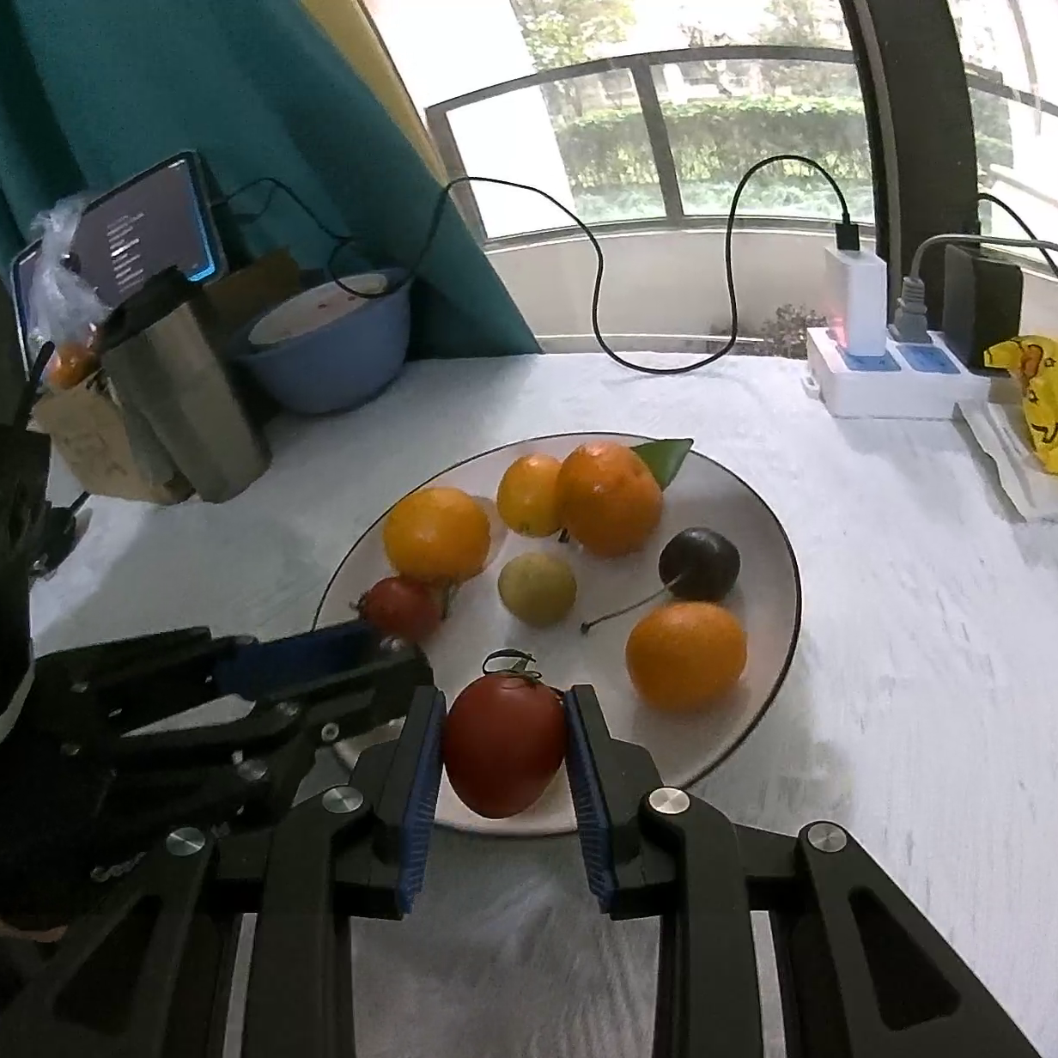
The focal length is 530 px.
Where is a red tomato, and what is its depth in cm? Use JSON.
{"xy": [504, 743], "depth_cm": 10.6}
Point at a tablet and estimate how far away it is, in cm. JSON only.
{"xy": [123, 240], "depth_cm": 35.2}
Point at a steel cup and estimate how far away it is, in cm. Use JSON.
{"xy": [192, 396], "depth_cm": 29.8}
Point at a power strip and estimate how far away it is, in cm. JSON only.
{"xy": [888, 378], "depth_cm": 21.5}
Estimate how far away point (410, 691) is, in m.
0.153
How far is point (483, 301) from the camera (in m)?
0.355
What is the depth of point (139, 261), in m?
0.365
